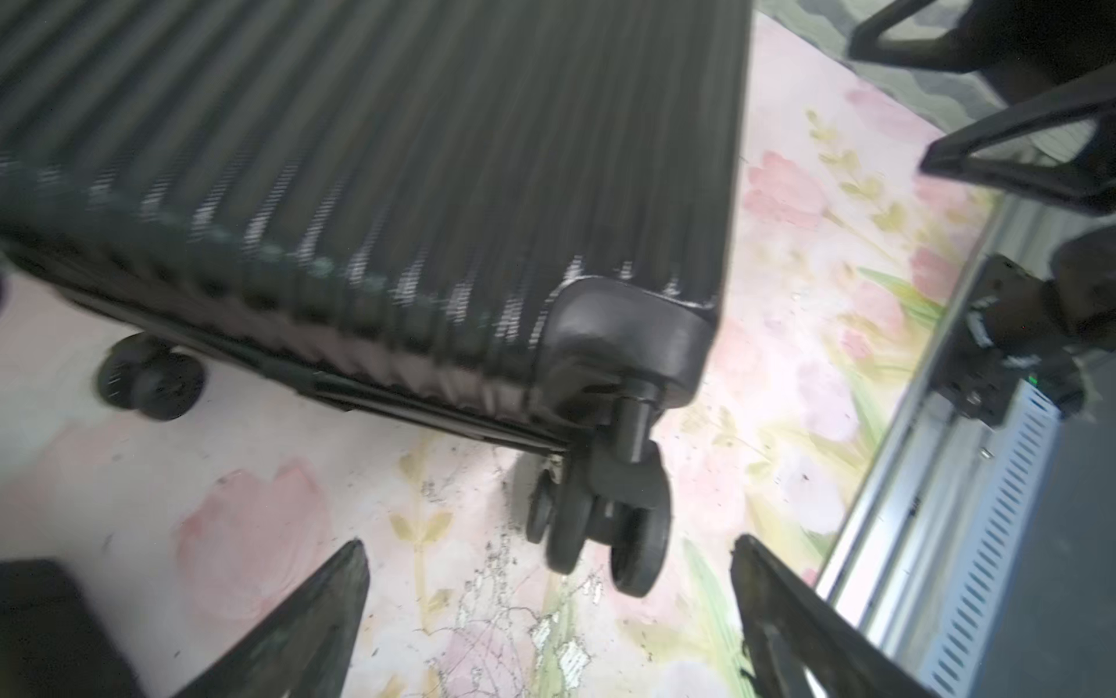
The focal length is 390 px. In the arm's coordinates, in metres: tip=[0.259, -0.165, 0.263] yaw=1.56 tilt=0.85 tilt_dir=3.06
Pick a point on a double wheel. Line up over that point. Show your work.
Double wheel: pixel (149, 379)
Spot straight below the gripper: (540, 540)
Error right in the image ≈ -0.301 m
Error up in the image ≈ 0.101 m
Image right, in the arm's axes = (cos(yaw), sin(yaw)) = (cos(1.56), sin(1.56)) = (0.011, 1.000)
Image up, in the arm's axes = (-sin(yaw), cos(yaw)) = (-1.000, 0.011)
Move = error right · image right + error up · image up = -0.301 · (0.011, 1.000) + 0.101 · (-1.000, 0.011) = (-0.104, -0.300) m
Target = tip + move = (0.259, -0.165) + (-0.104, -0.300) = (0.155, -0.465) m
Length of the move = √((-0.104)² + (-0.300)²) = 0.318 m
Lined up already (within 0.02 m)? 0.318 ≥ 0.02, so no
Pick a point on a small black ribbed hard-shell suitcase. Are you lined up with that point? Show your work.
Small black ribbed hard-shell suitcase: pixel (404, 202)
Spot straight below the gripper: (540, 540)
Error right in the image ≈ -0.055 m
Error up in the image ≈ 0.114 m
Image right, in the arm's axes = (cos(yaw), sin(yaw)) = (cos(1.56), sin(1.56)) = (0.011, 1.000)
Image up, in the arm's axes = (-sin(yaw), cos(yaw)) = (-1.000, 0.011)
Move = error right · image right + error up · image up = -0.055 · (0.011, 1.000) + 0.114 · (-1.000, 0.011) = (-0.115, -0.054) m
Target = tip + move = (0.259, -0.165) + (-0.115, -0.054) = (0.144, -0.219) m
Length of the move = √((-0.115)² + (-0.054)²) = 0.127 m
Lined up (within 0.02 m)? 0.127 ≥ 0.02, so no
